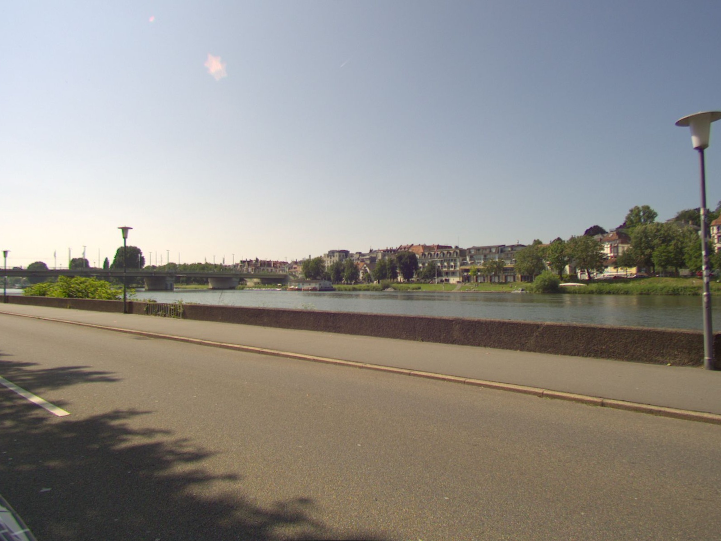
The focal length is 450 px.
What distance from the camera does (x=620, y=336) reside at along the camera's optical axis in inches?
319

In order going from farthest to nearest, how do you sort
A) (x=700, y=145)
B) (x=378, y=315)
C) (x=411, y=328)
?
(x=378, y=315), (x=411, y=328), (x=700, y=145)

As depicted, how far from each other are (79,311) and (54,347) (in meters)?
15.8

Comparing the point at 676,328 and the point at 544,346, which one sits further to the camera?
the point at 544,346

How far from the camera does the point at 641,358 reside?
26.1 ft

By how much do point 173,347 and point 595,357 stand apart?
30.7 ft

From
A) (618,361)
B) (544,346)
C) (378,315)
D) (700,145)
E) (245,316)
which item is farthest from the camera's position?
(245,316)

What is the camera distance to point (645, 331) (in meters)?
7.91

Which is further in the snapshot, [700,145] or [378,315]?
[378,315]

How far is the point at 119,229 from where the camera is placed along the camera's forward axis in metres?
20.1

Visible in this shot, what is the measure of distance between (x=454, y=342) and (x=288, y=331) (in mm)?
5381

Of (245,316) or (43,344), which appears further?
(245,316)

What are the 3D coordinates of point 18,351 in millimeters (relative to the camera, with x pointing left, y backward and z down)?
(7663, -9735, 1766)

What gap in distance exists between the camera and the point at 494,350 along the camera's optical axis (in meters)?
9.46

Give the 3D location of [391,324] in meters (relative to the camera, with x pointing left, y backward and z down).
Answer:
(-0.75, -11.13, 1.30)

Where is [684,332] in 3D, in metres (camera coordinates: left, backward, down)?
(-5.29, -7.60, 0.99)

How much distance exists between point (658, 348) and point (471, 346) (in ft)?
10.9

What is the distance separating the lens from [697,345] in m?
7.49

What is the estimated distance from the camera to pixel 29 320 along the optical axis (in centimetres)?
1919

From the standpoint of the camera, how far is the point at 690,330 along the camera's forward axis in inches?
306

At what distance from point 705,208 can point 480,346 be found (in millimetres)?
4529

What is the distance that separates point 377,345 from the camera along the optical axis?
411 inches

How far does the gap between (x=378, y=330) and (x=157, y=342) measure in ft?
19.7
